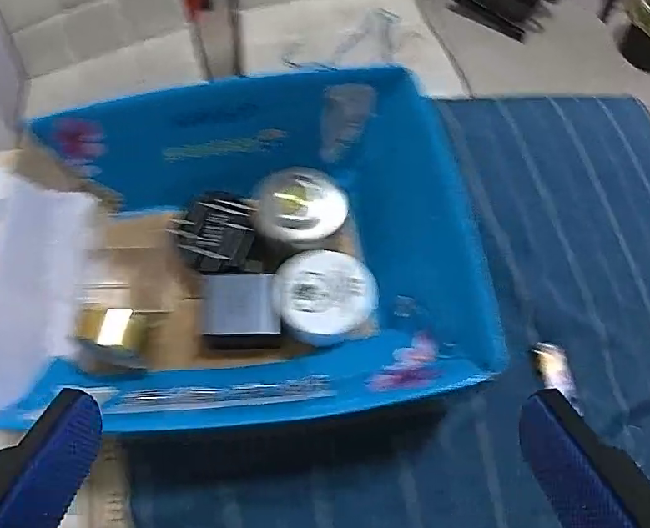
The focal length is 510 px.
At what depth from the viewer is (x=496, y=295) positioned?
0.421 metres

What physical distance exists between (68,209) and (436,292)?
0.313m

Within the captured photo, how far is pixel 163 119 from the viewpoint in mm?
385

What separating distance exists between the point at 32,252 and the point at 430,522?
14.76 inches

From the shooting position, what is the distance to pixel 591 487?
0.077 metres

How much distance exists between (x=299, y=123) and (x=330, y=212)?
82 millimetres

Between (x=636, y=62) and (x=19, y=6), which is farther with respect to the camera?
(x=636, y=62)

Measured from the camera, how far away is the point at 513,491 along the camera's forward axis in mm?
354

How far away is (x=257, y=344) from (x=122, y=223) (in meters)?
0.171

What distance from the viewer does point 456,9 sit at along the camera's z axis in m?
1.646

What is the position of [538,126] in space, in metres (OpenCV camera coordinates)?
(0.229, -0.144, 0.497)

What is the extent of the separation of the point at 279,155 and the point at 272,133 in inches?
0.89

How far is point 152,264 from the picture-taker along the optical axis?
42.6cm

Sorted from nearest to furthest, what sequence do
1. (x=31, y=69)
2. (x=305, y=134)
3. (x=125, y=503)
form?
(x=125, y=503), (x=305, y=134), (x=31, y=69)

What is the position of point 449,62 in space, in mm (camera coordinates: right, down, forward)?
(248, -394, 934)

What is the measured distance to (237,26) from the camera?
98.6cm

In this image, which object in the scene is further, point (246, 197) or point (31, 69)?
point (31, 69)

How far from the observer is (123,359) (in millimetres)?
365

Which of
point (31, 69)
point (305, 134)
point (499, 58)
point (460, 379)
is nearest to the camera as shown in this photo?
point (460, 379)

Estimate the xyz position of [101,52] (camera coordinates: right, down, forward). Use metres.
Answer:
(-0.484, -0.457, 0.965)

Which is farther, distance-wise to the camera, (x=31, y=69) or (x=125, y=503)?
(x=31, y=69)

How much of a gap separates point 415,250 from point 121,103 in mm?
256

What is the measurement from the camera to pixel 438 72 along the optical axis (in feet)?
3.032
